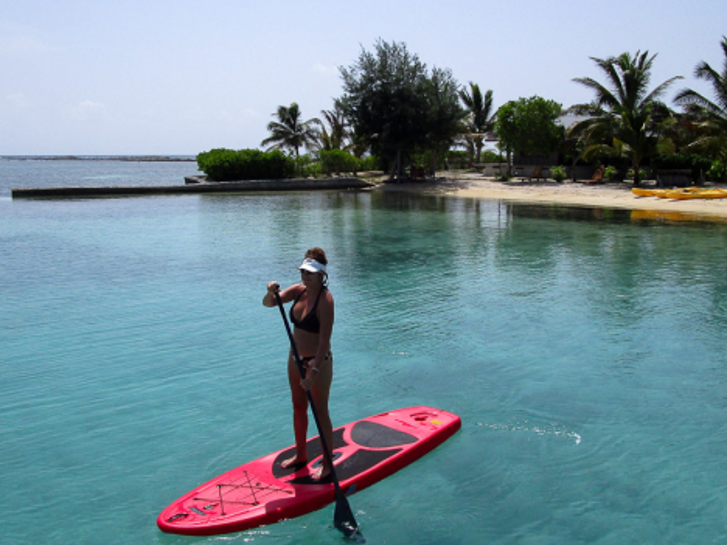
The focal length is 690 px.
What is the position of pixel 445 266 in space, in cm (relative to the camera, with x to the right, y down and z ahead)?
(213, -16, 1802)

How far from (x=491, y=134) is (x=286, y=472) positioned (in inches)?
2321

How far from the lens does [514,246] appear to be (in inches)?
858

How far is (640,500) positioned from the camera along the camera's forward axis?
6.02 meters

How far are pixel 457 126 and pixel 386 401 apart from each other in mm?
42446

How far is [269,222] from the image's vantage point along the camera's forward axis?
29010mm

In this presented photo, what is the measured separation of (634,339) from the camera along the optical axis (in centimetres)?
1107

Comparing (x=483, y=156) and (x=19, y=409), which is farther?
(x=483, y=156)

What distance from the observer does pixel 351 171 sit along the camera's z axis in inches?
2134

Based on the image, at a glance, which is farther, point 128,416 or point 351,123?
point 351,123

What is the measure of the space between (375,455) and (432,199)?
35958 millimetres

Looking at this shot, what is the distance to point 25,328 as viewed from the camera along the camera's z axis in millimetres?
11408

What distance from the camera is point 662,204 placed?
3457 centimetres

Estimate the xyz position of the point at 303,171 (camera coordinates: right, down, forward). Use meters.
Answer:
(-4.63, -7.80, 53.09)

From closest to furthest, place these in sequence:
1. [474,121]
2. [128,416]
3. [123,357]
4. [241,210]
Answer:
[128,416], [123,357], [241,210], [474,121]

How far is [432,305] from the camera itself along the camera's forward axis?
13.5 metres

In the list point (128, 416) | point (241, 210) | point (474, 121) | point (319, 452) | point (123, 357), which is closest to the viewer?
point (319, 452)

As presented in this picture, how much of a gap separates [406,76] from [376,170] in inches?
460

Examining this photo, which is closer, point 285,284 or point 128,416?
point 128,416

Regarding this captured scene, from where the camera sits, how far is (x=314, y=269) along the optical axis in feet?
17.0

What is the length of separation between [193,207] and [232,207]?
7.15 feet

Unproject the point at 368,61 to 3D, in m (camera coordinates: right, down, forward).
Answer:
(0.36, -14.52, 47.42)

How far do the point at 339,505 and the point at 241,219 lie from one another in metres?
25.9
